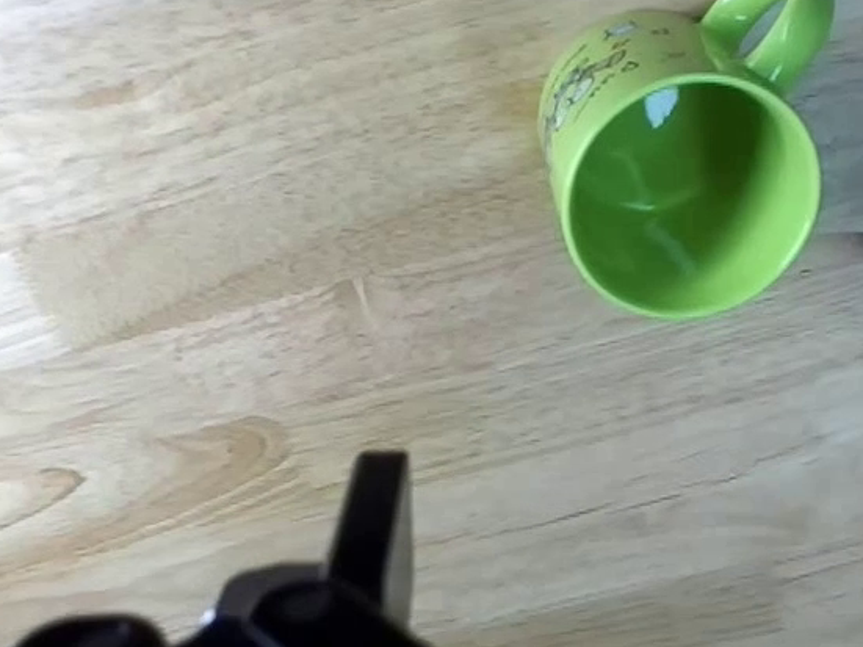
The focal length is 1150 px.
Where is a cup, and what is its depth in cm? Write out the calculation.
Pixel: (683, 163)
Edge pixels: (669, 319), (689, 15)
Apparent size = √((689 − 669)² + (319 − 15)²) = 305 px
Physical size ≈ 11.1 cm
Distance from the camera = focal length × physical size ÷ apparent size = 1150 × 11.1 ÷ 305 = 41.9 cm
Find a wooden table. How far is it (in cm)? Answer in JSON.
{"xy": [238, 260], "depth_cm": 47.5}
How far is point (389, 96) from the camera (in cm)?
44.6
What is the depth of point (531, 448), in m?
0.53
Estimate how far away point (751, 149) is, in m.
0.43
